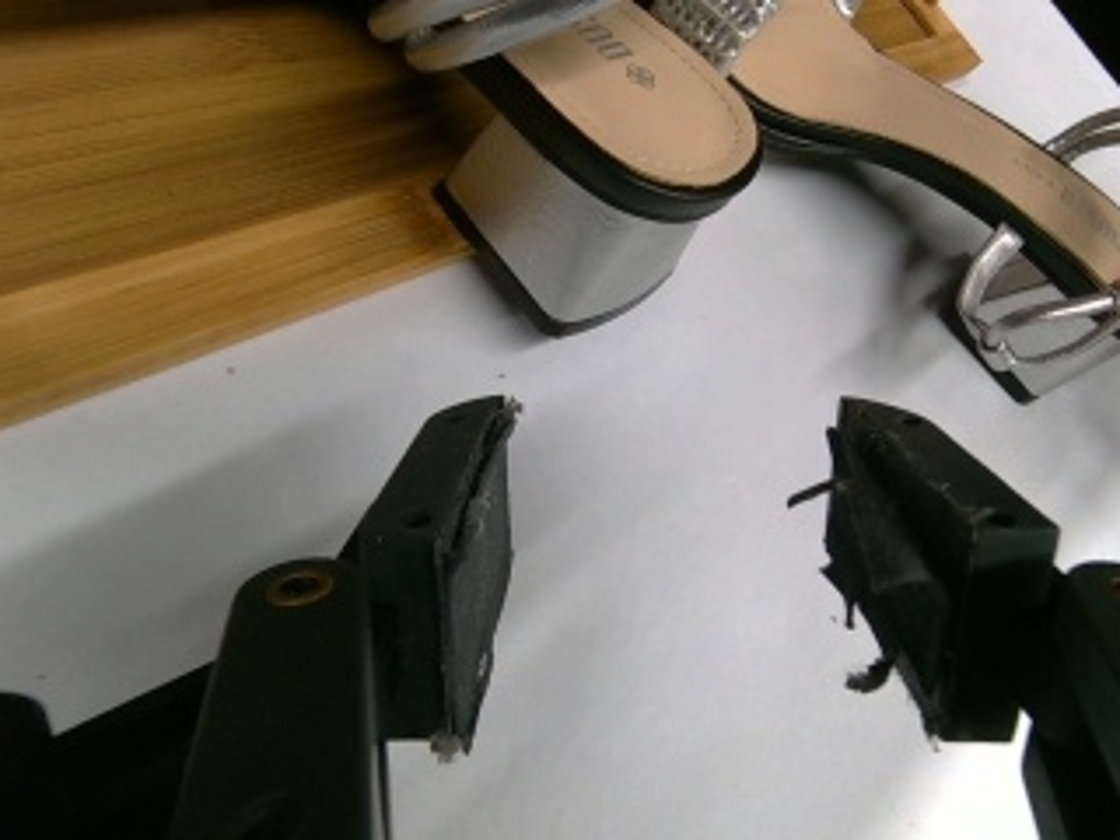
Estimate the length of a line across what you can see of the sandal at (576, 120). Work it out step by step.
True span ≈ 6.8 cm
Opposite edges: (437, 190), (697, 60)
Span in pixels = √((697 - 437)² + (190 - 60)²) = 291 px
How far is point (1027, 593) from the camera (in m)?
0.073
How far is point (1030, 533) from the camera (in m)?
0.071
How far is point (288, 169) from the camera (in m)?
0.180
